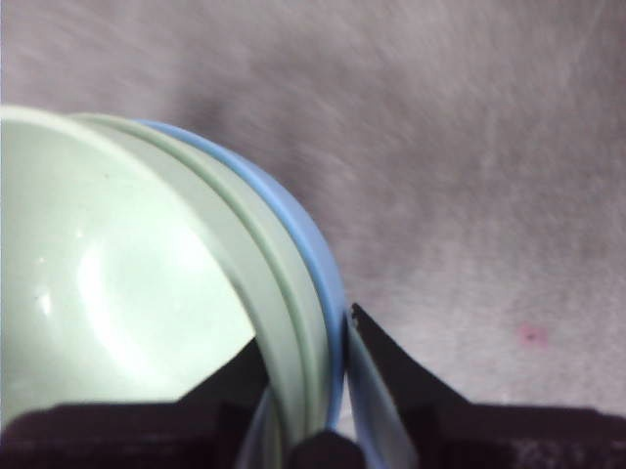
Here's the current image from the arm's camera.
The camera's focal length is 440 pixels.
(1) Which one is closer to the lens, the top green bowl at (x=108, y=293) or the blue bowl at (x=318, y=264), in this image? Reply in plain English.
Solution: Pretty sure it's the blue bowl.
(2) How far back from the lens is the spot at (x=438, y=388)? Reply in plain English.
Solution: 3.4 inches or so.
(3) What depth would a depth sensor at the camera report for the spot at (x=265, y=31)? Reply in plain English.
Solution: It's about 8.3 inches away.
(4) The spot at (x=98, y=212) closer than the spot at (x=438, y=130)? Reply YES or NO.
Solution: YES.
